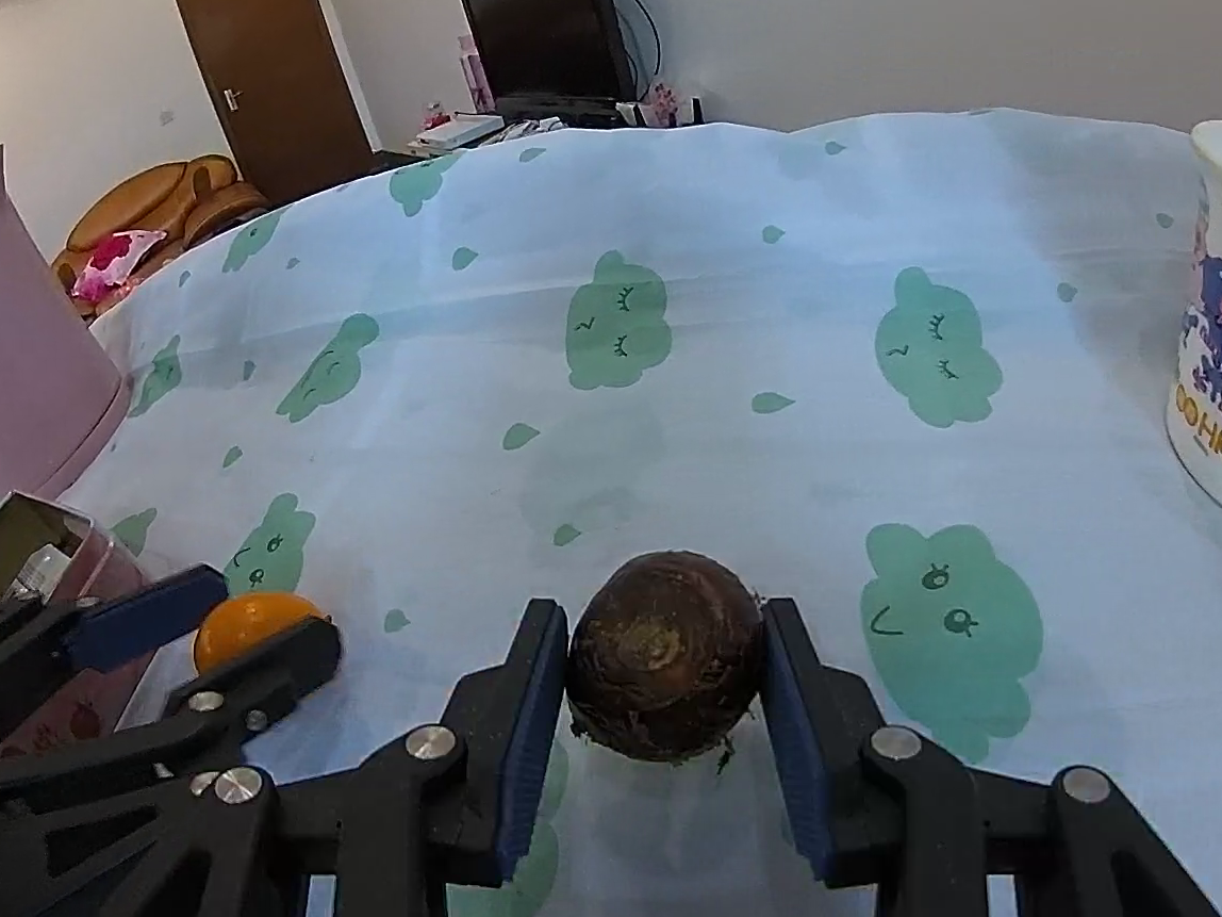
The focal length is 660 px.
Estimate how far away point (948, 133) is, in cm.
22.3
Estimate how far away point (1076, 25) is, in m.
0.722
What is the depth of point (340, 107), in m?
3.491
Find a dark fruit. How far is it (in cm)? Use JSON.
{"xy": [669, 650], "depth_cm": 10.5}
